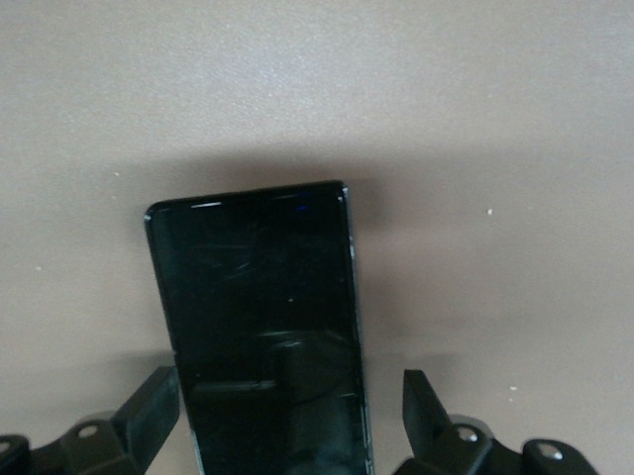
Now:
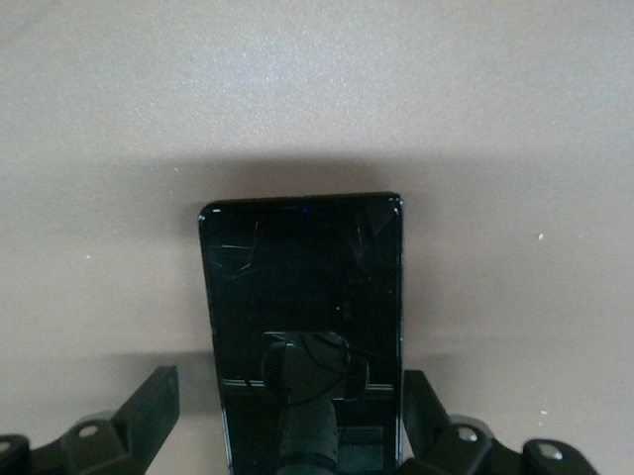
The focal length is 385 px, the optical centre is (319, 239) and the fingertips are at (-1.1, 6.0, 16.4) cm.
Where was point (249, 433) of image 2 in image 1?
[215, 430]
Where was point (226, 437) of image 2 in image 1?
[193, 436]
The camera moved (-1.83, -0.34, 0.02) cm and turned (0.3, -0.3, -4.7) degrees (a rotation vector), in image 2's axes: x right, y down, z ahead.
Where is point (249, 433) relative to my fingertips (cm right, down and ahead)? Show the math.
Same point in image 1: (215, 430)
Lens distortion: small
With the camera's turn undone = (215, 430) rotated by (-0.3, 0.3, 4.7) degrees = (202, 423)
Parallax in x = 202 − 249 = -47 px
Pixels from centre = 202 − 319 = -117 px
Depth = (focal length × move right − pixels from centre × move ahead) / parallax = (385 × (-1.83) − (-117) × 0.02) / (-47) = (-704.55 − (-2.34)) / (-47) = -702.21 / (-47) = 14.9 cm
Right of the camera ≈ -2.8 cm
Down from the camera ≈ 7.6 cm
Offset = (right, down, depth) − fingertips = (-2.8, 7.6, 14.9) − (-1.1, 6.0, 16.4) = (-1.7, 1.6, -1.5) cm
Would the fingertips close on that exact spot? maybe
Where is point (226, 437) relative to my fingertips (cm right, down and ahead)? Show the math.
Same point in image 1: (193, 436)
Lens distortion: small
With the camera's turn undone = (193, 436) rotated by (-0.3, 0.3, 4.7) degrees = (179, 427)
Parallax in x = 179 − 226 = -47 px
Pixels from centre = 179 − 319 = -140 px
Depth = (focal length × move right − pixels from centre × move ahead) / parallax = (385 × (-1.83) − (-140) × 0.02) / (-47) = (-704.55 − (-2.8)) / (-47) = -701.75 / (-47) = 14.9 cm
Right of the camera = (x − centre x) × depth / focal length = (226 − 319) × 14.9 / 385 = -3.6 cm
Down from the camera = (y − centre y) × depth / focal length = (437 − 239) × 14.9 / 385 = 7.7 cm
Offset = (right, down, depth) − fingertips = (-3.6, 7.7, 14.9) − (-1.1, 6.0, 16.4) = (-2.5, 1.7, -1.5) cm
Would the fingertips close on that exact spot? maybe
